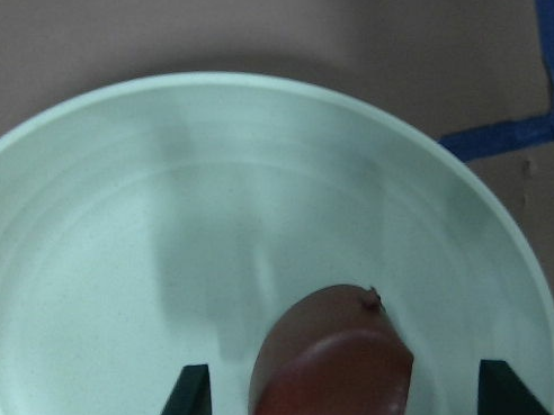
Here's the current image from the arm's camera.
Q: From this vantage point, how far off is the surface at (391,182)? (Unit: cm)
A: 15.2 centimetres
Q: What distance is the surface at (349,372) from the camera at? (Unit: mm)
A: 135 millimetres
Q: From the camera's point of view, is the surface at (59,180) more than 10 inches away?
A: no
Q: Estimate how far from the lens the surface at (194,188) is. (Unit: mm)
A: 161 millimetres
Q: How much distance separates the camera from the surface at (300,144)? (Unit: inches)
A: 6.0 inches
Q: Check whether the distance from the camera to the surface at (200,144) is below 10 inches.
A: yes
